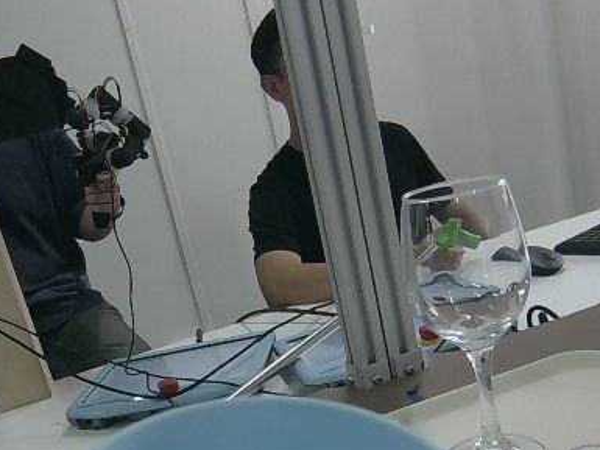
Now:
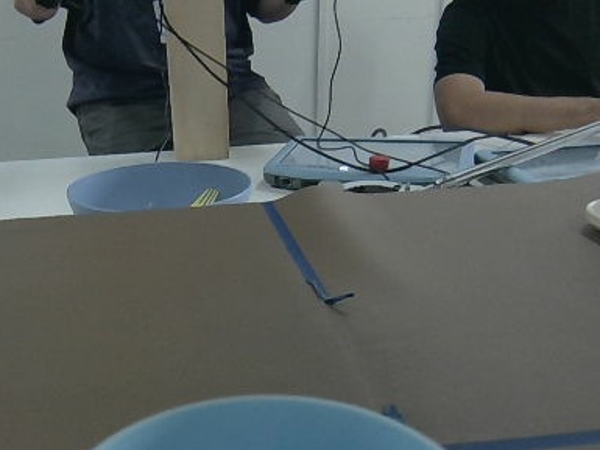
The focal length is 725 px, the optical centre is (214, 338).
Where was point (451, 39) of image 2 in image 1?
[259, 219]
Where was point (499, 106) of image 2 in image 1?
[311, 278]
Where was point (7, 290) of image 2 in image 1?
out of view
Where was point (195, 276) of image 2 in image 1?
out of view
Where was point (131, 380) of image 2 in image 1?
out of view
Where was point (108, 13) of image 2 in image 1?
out of view
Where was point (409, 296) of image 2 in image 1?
out of view
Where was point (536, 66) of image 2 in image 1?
hidden
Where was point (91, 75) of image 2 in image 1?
out of view
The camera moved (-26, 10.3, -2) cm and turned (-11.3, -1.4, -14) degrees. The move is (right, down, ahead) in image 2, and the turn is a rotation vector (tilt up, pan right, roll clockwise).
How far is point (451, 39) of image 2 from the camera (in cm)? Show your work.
Same point in image 1: (259, 219)
Lens distortion: small
With the camera's turn undone = (259, 219) rotated by (11.3, 1.4, 14) degrees = (327, 84)
Disparity in x = 327 − 451 = -124 px
Pixels from centre = 327 − 214 = 113 px
Depth = (focal length × move right − pixels from centre × move ahead) ÷ disparity = (725 × (-26) − 113 × (-2)) ÷ (-124) = (-18850 − (-226)) ÷ (-124) = -18624 ÷ (-124) = 150.2 cm
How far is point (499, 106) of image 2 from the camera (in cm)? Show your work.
Same point in image 1: (311, 278)
Lens distortion: small
With the camera's turn undone = (311, 278) rotated by (11.3, 1.4, 14) degrees = (362, 160)
Disparity in x = 362 − 499 = -137 px
Pixels from centre = 362 − 214 = 148 px
Depth = (focal length × move right − pixels from centre × move ahead) ÷ disparity = (725 × (-26) − 148 × (-2)) ÷ (-137) = (-18850 − (-296)) ÷ (-137) = -18554 ÷ (-137) = 135.4 cm
